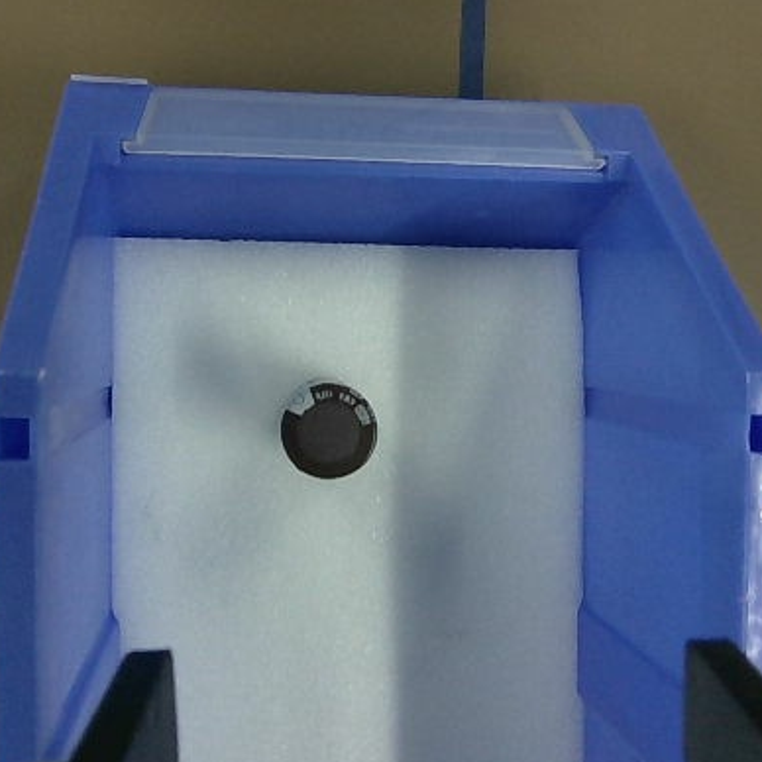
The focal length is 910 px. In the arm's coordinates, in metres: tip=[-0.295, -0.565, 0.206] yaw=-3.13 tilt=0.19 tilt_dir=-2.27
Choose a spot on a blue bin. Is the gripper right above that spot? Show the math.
Blue bin: pixel (686, 385)
Where the gripper would land: (330, 514)
Error right in the image: about 0.105 m
Error up in the image: about 0.048 m
Image right, in the arm's axes = (cos(yaw), sin(yaw)) = (cos(-3.13), sin(-3.13)) = (-1.000, -0.012)
Image up, in the arm's axes = (-sin(yaw), cos(yaw)) = (0.012, -1.000)
Move = error right * image right + error up * image up = 0.105 * (-1.000, -0.012) + 0.048 * (0.012, -1.000) = (-0.104, -0.049) m
New position = tip + move = (-0.295, -0.565) + (-0.104, -0.049) = (-0.399, -0.614) m
Distance to move = sqrt((-0.104)^2 + (-0.049)^2) = 0.115 m
Lined up (within 0.02 m)? 0.115 >= 0.02, so no
